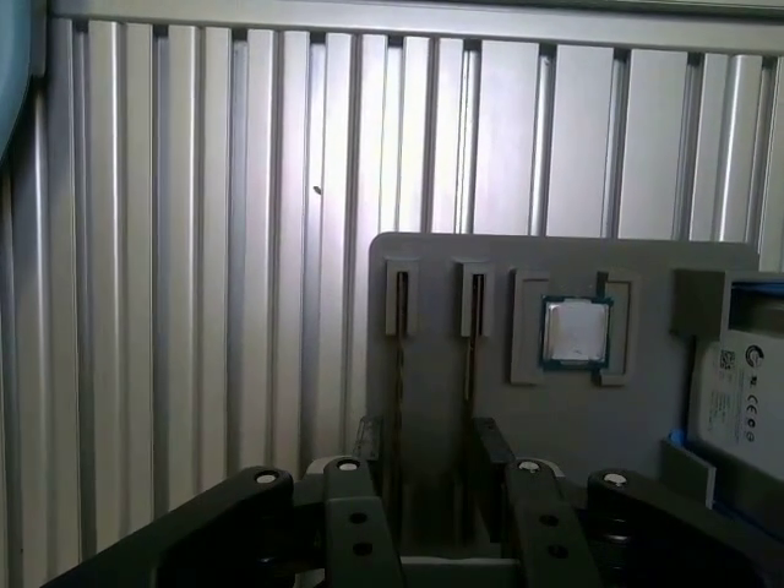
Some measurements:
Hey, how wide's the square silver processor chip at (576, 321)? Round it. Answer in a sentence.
The square silver processor chip at (576, 321) is roughly 3 centimeters across.
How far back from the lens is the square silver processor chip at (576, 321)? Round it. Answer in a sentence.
From where the picture was taken, the square silver processor chip at (576, 321) is about 24 centimeters away.
